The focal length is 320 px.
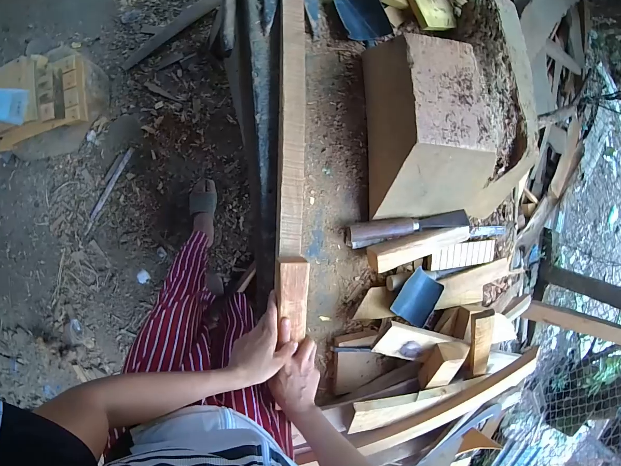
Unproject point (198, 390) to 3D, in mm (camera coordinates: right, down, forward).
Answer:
(-146, 214, 373)

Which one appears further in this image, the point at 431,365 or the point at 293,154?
the point at 431,365

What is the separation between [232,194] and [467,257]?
79.3cm

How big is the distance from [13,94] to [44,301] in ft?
2.859

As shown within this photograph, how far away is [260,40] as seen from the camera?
47.0 centimetres

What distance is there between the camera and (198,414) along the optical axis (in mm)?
337

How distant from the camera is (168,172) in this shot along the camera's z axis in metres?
1.027

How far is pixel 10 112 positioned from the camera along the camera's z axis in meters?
0.480

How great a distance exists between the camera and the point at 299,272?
1.604ft

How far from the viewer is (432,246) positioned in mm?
582

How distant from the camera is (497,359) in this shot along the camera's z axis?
24.93 inches

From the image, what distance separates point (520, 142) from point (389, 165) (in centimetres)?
28.8

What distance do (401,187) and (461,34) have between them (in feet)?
1.217

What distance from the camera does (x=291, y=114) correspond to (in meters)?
0.479

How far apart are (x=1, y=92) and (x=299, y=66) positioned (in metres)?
0.732

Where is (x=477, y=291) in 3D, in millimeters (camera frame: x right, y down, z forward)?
(392, 129, 660)

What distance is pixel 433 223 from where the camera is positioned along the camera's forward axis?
0.580 meters

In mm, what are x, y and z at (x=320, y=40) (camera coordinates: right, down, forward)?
(30, -346, 499)

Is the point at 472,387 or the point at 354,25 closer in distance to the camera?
the point at 354,25

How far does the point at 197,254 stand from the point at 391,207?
1.837 feet
